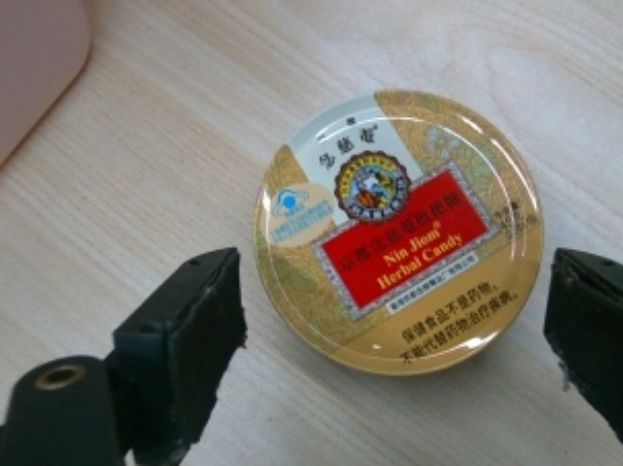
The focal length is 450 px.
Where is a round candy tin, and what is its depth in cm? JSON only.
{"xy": [399, 221], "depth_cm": 10.8}
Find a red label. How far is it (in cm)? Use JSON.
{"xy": [380, 252], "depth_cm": 10.7}
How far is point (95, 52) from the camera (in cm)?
14.3
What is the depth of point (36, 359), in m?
0.130
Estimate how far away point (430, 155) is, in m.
0.110
